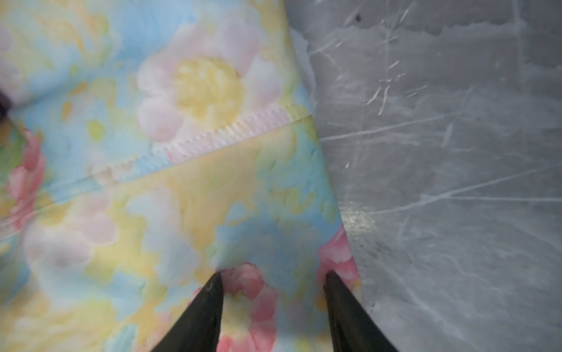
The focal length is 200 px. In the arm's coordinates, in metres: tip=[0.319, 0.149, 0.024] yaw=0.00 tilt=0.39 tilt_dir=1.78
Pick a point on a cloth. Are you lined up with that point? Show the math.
Cloth: pixel (164, 181)
Going straight down, the gripper lands at: (272, 283)
Gap right in the image: about -0.042 m
Gap up in the image: about 0.048 m
Image right, in the arm's axes = (cos(yaw), sin(yaw)) = (cos(0.00), sin(0.00)) = (1.000, 0.000)
Image up, in the arm's axes = (-sin(yaw), cos(yaw)) = (0.000, 1.000)
Move = gap right * image right + gap up * image up = -0.042 * (1.000, 0.000) + 0.048 * (0.000, 1.000) = (-0.042, 0.048) m
New position = tip + move = (0.319, 0.149) + (-0.042, 0.048) = (0.277, 0.197) m
Length of the move = sqrt((-0.042)^2 + 0.048^2) = 0.064 m
Lined up (within 0.02 m)? 0.064 >= 0.02, so no
